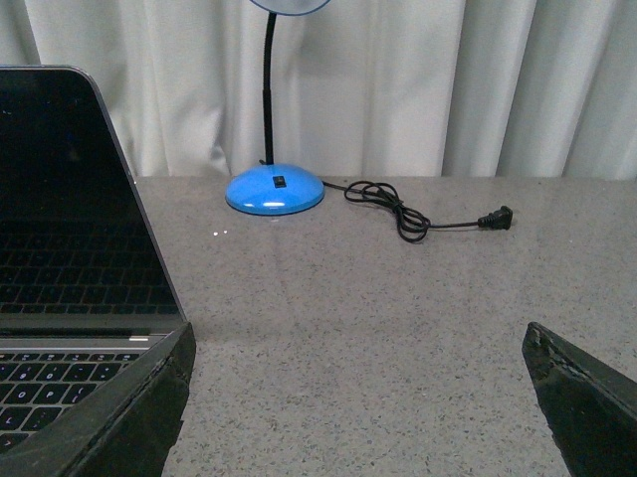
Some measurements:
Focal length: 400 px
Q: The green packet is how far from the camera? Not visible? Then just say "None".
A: None
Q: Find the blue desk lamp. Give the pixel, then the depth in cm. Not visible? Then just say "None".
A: (274, 190), 53.5 cm
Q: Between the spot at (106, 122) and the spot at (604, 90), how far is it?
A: 71.1 cm
